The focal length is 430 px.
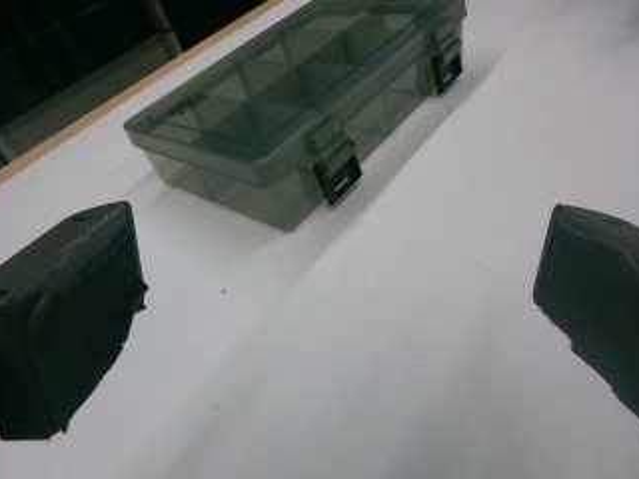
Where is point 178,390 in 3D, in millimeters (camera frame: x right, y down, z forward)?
(-56, 60, 171)

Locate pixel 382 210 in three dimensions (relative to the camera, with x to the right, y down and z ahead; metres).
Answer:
(0.031, -0.015, 0.219)

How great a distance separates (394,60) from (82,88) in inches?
66.60

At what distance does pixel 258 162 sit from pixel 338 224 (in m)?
0.05

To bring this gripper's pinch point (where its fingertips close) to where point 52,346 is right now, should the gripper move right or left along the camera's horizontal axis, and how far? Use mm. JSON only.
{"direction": "left", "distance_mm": 48}

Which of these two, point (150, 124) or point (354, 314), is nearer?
point (354, 314)

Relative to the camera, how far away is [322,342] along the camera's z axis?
0.561 ft

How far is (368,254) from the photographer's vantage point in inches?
7.85

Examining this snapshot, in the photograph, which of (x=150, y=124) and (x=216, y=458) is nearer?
(x=216, y=458)

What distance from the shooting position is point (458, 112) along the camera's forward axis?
265 mm

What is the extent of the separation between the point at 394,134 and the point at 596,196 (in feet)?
0.38

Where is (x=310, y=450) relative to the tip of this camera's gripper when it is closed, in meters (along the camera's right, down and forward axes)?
(-0.010, 0.063, 0.029)

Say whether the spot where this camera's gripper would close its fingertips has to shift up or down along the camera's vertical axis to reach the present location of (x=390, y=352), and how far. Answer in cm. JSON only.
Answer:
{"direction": "down", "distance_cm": 3.5}

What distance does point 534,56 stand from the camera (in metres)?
0.29

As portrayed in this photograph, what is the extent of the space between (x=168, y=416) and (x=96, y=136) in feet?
1.04

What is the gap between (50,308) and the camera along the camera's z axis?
0.214 ft

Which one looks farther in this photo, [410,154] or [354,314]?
[410,154]

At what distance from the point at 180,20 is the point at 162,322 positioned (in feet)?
6.14

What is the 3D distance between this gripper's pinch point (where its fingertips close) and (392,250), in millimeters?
89

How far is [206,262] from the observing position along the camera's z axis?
0.22 meters

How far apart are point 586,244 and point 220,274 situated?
167 mm

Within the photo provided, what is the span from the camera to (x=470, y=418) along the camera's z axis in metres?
0.14

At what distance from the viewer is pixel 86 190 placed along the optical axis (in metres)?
0.32

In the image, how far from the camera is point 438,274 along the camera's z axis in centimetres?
18.1

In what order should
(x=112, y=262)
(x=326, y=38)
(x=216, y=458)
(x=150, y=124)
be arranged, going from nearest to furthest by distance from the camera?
1. (x=112, y=262)
2. (x=216, y=458)
3. (x=150, y=124)
4. (x=326, y=38)

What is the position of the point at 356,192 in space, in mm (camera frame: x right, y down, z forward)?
(20, -25, 234)

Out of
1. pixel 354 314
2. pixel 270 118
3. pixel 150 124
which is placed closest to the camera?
pixel 354 314
